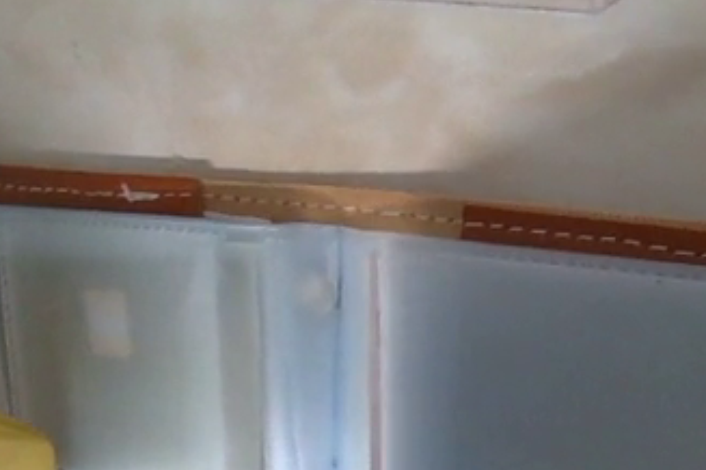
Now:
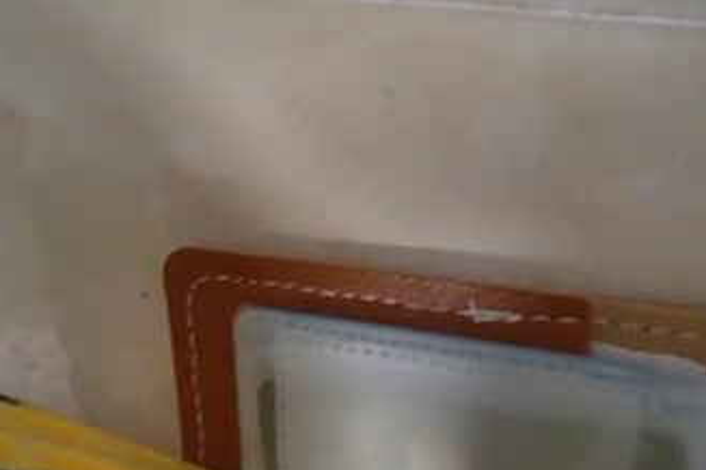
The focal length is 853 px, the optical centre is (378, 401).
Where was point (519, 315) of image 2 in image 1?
[156, 194]
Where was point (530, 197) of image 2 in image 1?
[164, 112]
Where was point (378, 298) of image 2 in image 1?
[68, 190]
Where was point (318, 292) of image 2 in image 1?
[28, 189]
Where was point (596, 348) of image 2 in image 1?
[207, 214]
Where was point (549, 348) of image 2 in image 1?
[178, 217]
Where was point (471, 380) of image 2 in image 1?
[122, 238]
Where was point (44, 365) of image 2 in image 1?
out of view
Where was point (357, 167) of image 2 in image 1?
[56, 97]
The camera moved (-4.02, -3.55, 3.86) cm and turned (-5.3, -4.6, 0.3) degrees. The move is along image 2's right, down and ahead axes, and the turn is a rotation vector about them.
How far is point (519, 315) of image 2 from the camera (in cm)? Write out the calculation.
In image 1: (156, 194)
Lens distortion: small
Corrected for the turn = (156, 194) rotated by (5.3, 4.6, -0.3) degrees = (222, 114)
Disparity in x = 222 - 519 = -297 px
Pixels from centre = 222 - 378 = -156 px
Depth = (focal length * move right - pixels from centre * move ahead) / disparity = (853 * (-4.02) - (-156) * 3.86) / (-297) = (-3429.06 - (-602.16)) / (-297) = -2826.9 / (-297) = 9.5 cm
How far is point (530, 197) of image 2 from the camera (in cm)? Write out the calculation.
In image 1: (164, 112)
Lens distortion: small
Corrected for the turn = (164, 112) rotated by (5.3, 4.6, -0.3) degrees = (227, 28)
Disparity in x = 227 - 530 = -303 px
Pixels from centre = 227 - 378 = -151 px
Depth = (focal length * move right - pixels from centre * move ahead) / disparity = (853 * (-4.02) - (-151) * 3.86) / (-303) = (-3429.06 - (-582.86)) / (-303) = -2846.2 / (-303) = 9.4 cm
